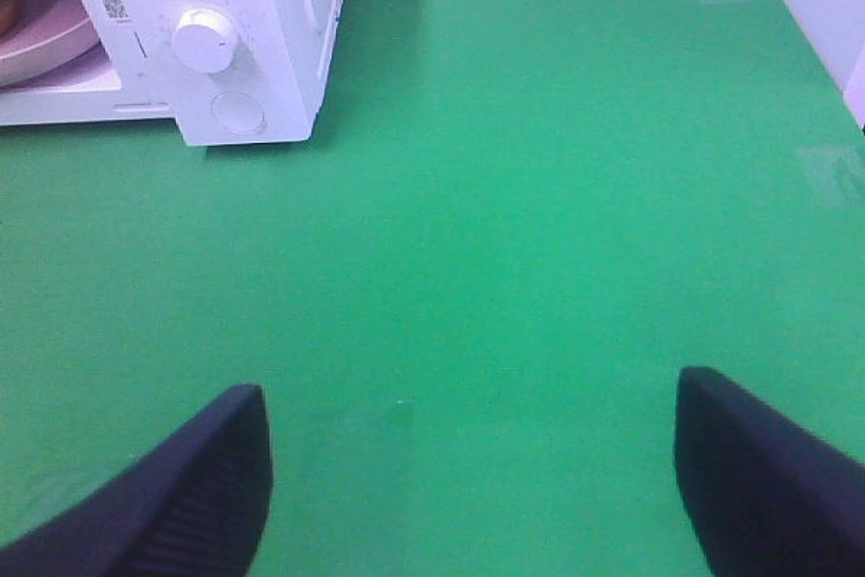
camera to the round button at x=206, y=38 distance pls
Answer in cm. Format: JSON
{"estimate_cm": 43.9}

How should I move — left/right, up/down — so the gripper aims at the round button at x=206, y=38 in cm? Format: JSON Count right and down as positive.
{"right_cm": -14.7, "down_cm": -2.8}

